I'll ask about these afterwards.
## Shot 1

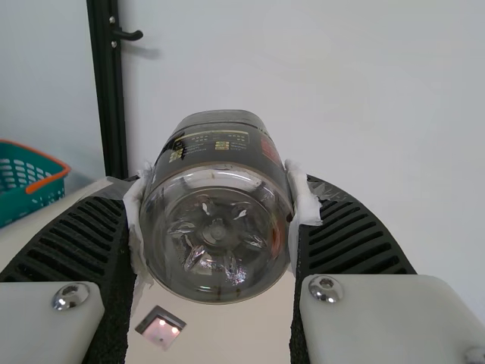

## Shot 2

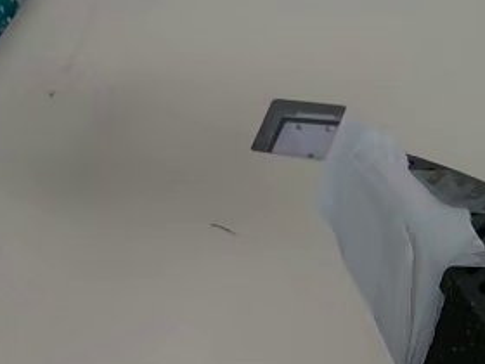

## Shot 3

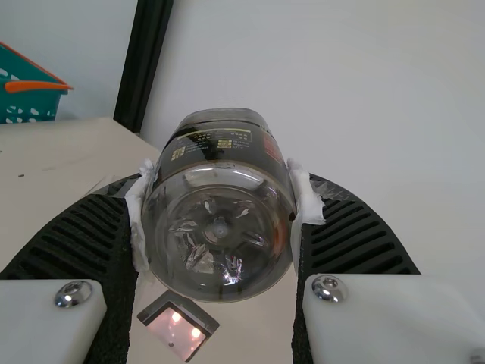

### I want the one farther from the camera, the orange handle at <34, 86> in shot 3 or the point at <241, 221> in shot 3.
The orange handle at <34, 86> in shot 3.

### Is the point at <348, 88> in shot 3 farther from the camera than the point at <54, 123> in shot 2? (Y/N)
N.

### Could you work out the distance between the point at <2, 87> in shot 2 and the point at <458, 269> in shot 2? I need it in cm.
66.5cm.

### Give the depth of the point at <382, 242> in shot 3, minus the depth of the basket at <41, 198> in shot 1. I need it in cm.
-56.4cm.

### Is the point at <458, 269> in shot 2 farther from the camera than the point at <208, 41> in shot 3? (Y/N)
N.

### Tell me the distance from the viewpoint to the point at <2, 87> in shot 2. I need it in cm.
68.3cm.

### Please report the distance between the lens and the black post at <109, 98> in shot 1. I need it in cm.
64.5cm.

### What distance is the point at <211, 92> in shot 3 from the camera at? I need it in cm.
51.2cm.

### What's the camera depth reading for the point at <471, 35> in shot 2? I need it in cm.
52.4cm.

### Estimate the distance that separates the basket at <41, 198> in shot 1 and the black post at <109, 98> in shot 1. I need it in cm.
26.3cm.

